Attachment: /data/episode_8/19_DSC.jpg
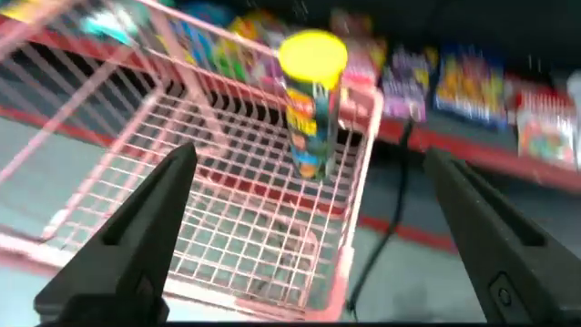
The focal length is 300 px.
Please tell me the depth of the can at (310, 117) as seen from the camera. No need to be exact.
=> 384 millimeters
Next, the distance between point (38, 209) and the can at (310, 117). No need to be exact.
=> 1124 millimeters
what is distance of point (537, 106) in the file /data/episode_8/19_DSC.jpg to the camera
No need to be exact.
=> 705 millimeters
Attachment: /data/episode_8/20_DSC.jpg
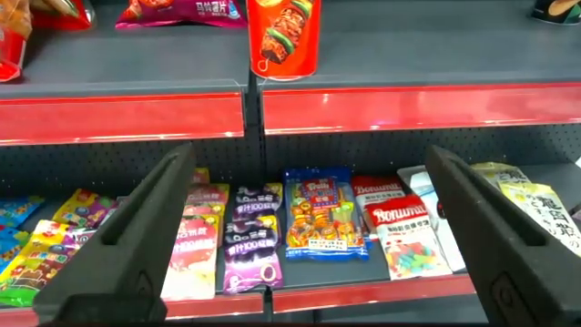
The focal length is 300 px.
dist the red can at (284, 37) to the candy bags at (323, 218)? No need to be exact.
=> 437 millimeters
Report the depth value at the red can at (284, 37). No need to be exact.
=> 250 millimeters
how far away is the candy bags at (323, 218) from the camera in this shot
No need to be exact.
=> 619 millimeters
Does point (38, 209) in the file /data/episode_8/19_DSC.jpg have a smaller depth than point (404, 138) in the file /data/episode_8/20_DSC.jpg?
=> no
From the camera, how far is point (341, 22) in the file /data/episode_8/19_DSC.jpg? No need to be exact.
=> 802 millimeters
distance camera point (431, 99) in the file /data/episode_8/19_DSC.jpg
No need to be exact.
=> 719 millimeters
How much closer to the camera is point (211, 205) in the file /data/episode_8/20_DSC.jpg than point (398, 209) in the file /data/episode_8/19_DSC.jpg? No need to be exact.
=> 386 millimeters
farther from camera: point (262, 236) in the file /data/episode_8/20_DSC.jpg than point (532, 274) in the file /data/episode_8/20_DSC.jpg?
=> yes
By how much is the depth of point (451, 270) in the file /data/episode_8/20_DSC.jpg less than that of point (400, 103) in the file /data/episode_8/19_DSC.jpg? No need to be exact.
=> 138 millimeters
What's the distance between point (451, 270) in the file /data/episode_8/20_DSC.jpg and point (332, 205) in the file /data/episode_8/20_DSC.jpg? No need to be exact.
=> 260 millimeters
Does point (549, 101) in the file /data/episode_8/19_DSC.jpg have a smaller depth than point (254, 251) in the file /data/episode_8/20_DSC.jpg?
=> no
